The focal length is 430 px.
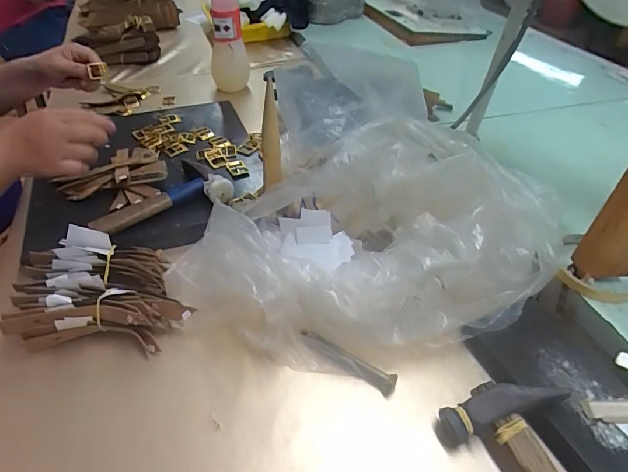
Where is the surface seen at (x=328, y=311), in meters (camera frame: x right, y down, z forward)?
(0.012, 0.067, 0.378)

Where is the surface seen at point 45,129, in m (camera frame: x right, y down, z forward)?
(-0.295, -0.117, 0.450)

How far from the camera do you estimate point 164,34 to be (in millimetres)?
962

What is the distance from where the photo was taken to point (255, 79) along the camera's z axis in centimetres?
89.3

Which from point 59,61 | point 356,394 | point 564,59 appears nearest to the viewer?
point 356,394

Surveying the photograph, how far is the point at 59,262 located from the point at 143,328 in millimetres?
113

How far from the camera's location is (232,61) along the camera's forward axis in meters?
0.76

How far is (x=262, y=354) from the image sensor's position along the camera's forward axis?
39.3 centimetres

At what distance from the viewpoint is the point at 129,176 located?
1.695 ft

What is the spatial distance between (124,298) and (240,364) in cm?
12.4

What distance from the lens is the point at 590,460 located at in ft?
1.08

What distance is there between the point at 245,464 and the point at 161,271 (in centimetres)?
21.1

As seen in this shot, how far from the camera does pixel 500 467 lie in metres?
0.33

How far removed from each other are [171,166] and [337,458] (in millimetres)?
411

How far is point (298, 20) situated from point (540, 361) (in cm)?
83.6

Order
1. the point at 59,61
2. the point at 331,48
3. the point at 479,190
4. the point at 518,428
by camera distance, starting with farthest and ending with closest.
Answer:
the point at 331,48
the point at 59,61
the point at 479,190
the point at 518,428

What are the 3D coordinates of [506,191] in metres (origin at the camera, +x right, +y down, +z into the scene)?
(0.184, -0.042, 0.426)

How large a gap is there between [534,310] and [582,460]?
0.442 ft

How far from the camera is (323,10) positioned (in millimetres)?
933

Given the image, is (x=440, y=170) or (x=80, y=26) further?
(x=80, y=26)

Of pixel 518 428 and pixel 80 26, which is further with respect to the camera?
pixel 80 26

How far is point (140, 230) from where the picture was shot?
0.47 metres

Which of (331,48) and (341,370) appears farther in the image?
(331,48)
